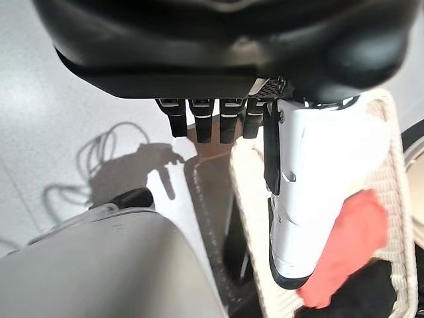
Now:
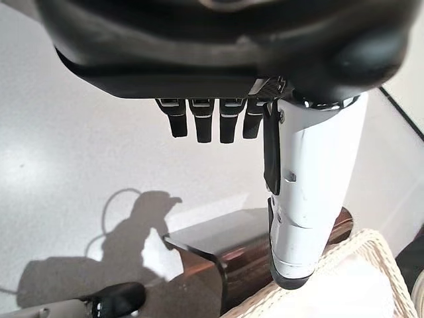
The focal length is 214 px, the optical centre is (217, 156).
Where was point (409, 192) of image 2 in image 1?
[414, 97]
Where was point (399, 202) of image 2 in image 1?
[402, 106]
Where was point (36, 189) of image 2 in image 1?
[51, 77]
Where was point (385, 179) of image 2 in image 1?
[393, 84]
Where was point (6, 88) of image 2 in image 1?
out of view
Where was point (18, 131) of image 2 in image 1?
out of view
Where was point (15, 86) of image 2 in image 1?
out of view
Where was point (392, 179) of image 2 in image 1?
[401, 83]
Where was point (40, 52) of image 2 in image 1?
out of view
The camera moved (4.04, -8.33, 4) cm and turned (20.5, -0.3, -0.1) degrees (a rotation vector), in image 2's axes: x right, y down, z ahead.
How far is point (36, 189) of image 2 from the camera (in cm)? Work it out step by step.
Same point in image 1: (51, 77)
Lens distortion: small
With the camera's turn undone = (51, 77) rotated by (-20.5, 0.3, 0.1) degrees = (63, 157)
Disparity in y = 157 - 189 = -32 px
Pixels from centre = 157 - 156 = 1 px
Depth = (focal length * move down - pixels from centre * move ahead) / disparity = (214 * (-8.33) - 1 * 4) / (-32) = (-1782.62 - 4) / (-32) = -1786.62 / (-32) = 55.8 cm
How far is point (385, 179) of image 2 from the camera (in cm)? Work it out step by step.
Same point in image 1: (393, 84)
Lens distortion: small
With the camera's turn undone = (393, 84) rotated by (-20.5, 0.3, 0.1) degrees = (386, 163)
Disparity in y = 163 - 179 = -16 px
Pixels from centre = 163 - 156 = 7 px
Depth = (focal length * move down - pixels from centre * move ahead) / disparity = (214 * (-8.33) - 7 * 4) / (-16) = (-1782.62 - 28) / (-16) = -1810.62 / (-16) = 113.2 cm
